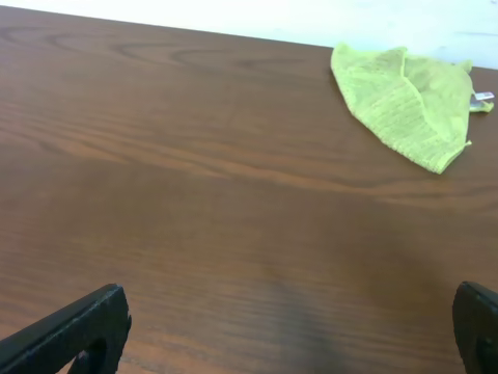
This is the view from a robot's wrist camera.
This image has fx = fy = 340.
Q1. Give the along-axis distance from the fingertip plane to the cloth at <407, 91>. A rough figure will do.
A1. 0.34 metres

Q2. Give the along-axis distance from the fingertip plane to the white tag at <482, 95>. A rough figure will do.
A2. 0.37 metres

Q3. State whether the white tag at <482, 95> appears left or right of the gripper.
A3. Right

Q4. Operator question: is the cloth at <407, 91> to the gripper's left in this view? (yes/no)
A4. No

